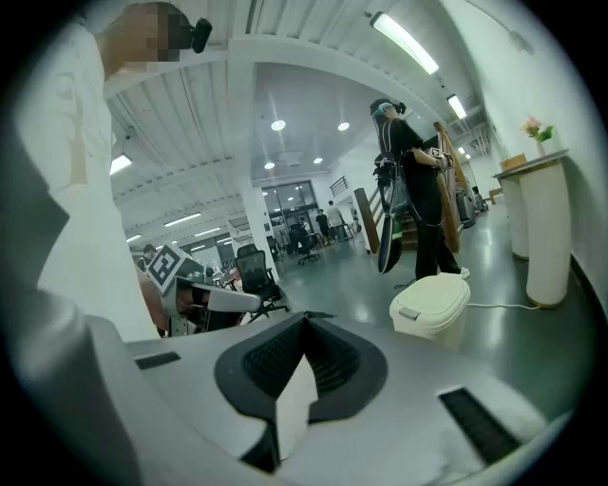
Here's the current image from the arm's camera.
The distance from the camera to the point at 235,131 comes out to 1.8 m.
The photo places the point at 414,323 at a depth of 0.3 m.
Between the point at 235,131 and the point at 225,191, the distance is 2.2 m.
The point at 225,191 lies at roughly 3.6 m from the camera.
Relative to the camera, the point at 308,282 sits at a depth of 2.4 m.
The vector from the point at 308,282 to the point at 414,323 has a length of 2.1 m.
